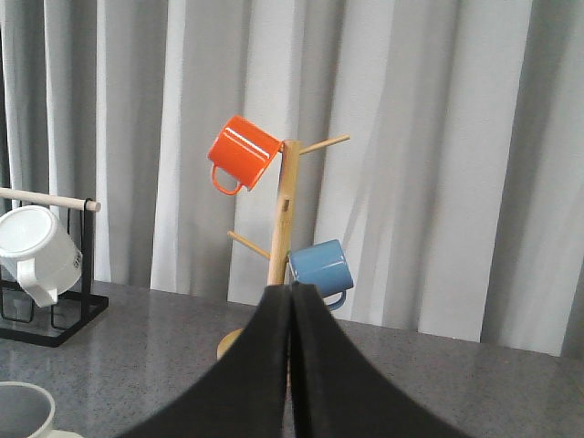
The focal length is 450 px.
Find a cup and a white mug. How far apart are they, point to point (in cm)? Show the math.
Cup: pixel (244, 150), depth ≈ 52.6 cm
White mug: pixel (39, 253), depth ≈ 53.2 cm
Gap in the image plane ≈ 26.8 cm
Depth gap = 53.2 - 52.6 = 0.6 cm
Distance = √(gap in the image plane² + depth gap²) = √(26.8² + 0.6²) = 26.8 cm
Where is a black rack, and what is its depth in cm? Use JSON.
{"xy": [88, 305], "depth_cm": 64.8}
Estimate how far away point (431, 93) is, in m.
0.66
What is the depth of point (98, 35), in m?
0.68
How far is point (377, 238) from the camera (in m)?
0.70
